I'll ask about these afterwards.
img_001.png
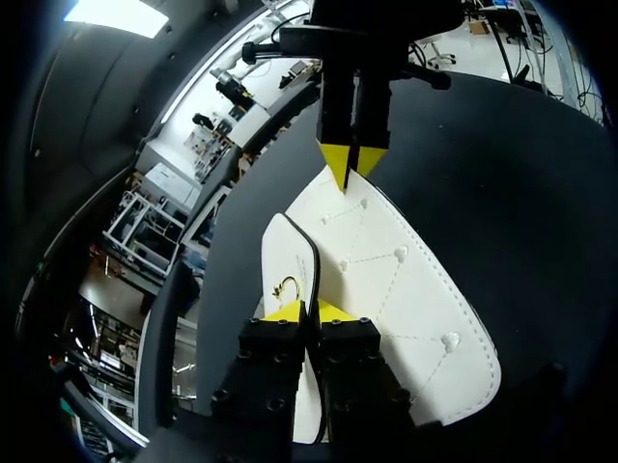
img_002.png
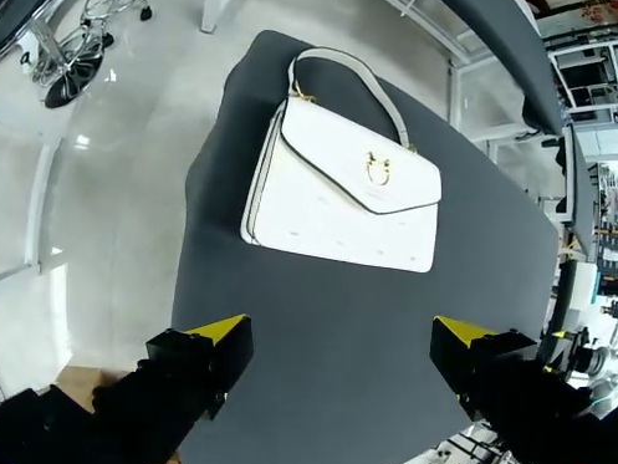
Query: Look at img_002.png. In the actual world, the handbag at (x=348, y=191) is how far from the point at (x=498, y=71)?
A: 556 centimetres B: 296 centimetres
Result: B
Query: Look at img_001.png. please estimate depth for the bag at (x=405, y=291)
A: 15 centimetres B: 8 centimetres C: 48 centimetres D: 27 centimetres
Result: B
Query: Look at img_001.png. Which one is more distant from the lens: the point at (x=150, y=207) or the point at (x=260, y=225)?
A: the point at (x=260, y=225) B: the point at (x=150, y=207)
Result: B
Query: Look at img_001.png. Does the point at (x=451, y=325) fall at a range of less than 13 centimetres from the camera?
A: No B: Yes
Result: B
